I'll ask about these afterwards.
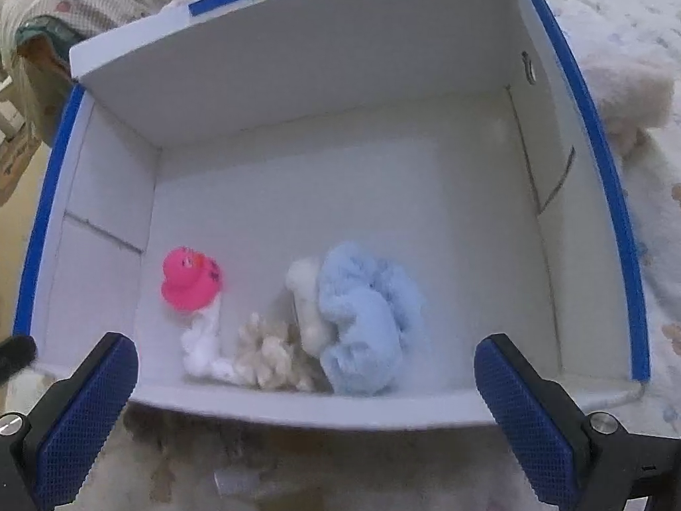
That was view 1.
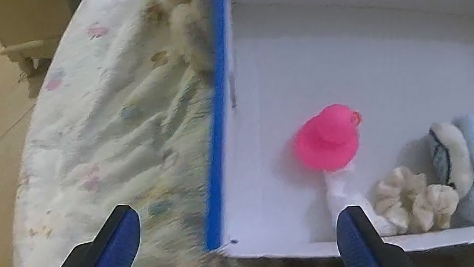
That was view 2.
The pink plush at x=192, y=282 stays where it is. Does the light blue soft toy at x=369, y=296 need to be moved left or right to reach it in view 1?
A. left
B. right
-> A. left
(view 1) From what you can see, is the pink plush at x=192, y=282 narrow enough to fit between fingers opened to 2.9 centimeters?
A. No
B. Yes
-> A. No
